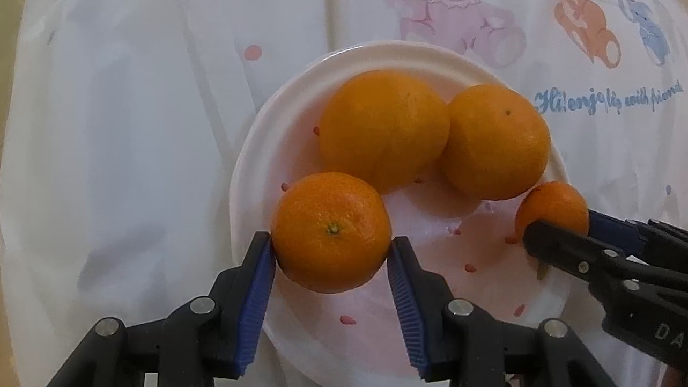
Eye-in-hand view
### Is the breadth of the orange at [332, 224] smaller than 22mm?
No

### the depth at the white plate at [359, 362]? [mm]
133mm

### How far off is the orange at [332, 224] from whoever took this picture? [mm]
104mm

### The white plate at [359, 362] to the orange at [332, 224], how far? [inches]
3.2in

